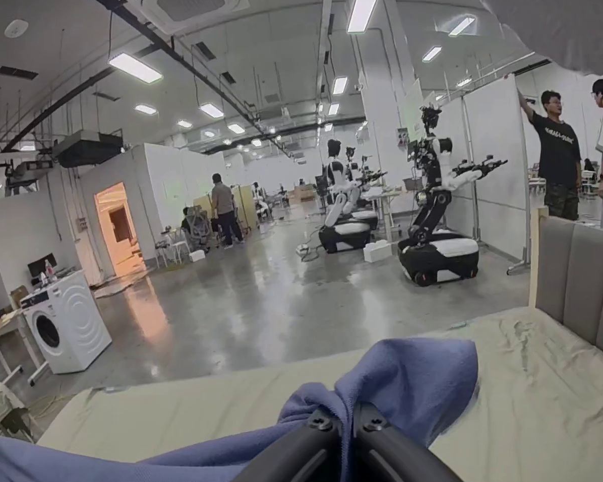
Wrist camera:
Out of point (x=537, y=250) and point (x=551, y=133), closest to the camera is point (x=537, y=250).
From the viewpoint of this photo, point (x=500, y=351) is 0.6 meters away.
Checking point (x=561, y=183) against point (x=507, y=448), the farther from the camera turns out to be point (x=561, y=183).
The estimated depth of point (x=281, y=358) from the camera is 1.7 meters.
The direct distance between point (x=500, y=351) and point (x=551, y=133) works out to 2.5 meters.
